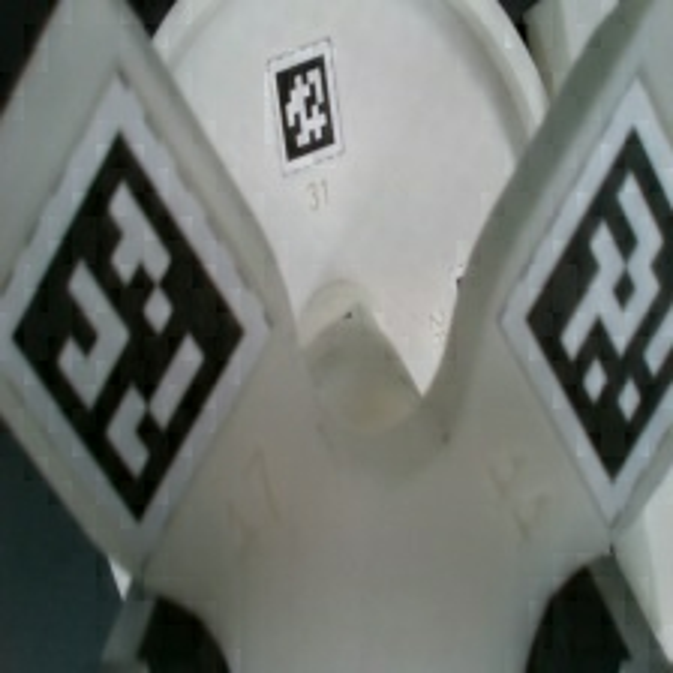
Measured point to point, the disc at pixel (392,121) and the spot at pixel (464,632) are 15 centimeters apart.
The distance between the lens and the spot at pixel (166,289) is 5 centimeters.
The distance from the camera to the disc at pixel (392,121) is 19 centimeters.
The spot at pixel (539,599) appears at a camera distance of 7 centimeters.
The camera sees the spot at pixel (455,289) at a depth of 20 centimeters.
The range from the camera to the spot at pixel (359,241) is 20 centimeters.
Seen from the camera, the spot at pixel (488,503) lies at a depth of 6 centimeters.
